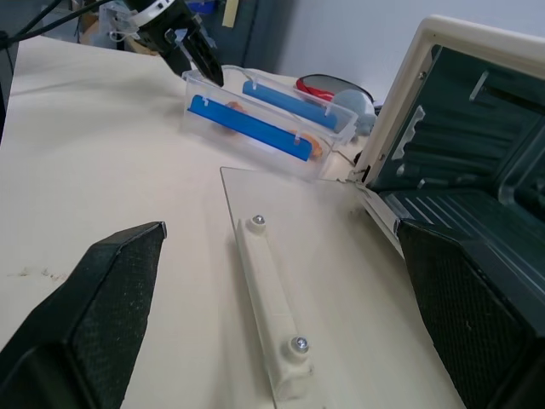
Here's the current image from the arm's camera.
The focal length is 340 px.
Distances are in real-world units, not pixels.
- Determine the distance from point <305, 261> to point <19, 334>. No need to be exact.
- approximately 225 mm
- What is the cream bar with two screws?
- It looks like a handle fixed to the open door of a small appliance.
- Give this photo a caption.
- A gripper reaches toward the open door of a small oven-like appliance on a white table.
- is the cream bar handle at <271, 327> more distant from the lens than point <305, 261>
- no
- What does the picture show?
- A wrist-camera view shows two dark gripper fingers over a white table, with an open appliance on the right, a clear bin with blue strips behind it, and part of another robot arm at the top.
- Please verify whether the lens is less than 200 mm from point <526, 168>.
- no
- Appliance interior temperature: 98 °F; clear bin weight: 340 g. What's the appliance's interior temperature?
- 98 °F
- What's the distance from my viewpoint to point <19, 334>? No need to be exact.
- approximately 54 mm
